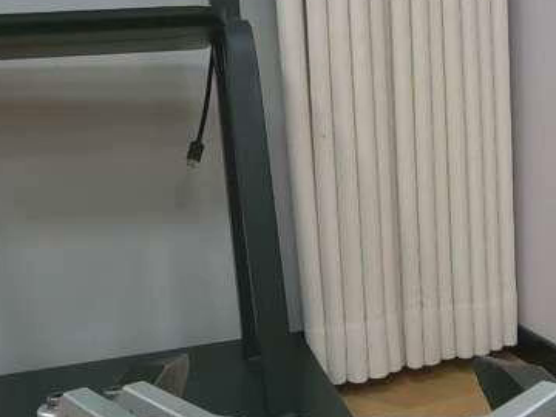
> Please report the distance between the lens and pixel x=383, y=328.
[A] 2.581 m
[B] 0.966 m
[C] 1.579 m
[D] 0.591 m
B
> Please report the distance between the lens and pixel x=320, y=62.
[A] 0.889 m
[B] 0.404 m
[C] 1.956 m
A
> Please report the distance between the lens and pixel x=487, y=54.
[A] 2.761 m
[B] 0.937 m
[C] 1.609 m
B
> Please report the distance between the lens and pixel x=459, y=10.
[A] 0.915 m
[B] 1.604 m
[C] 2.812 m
A
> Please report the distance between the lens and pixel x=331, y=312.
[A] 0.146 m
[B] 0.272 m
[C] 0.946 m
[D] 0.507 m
C
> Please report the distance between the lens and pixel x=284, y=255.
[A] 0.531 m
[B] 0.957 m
B
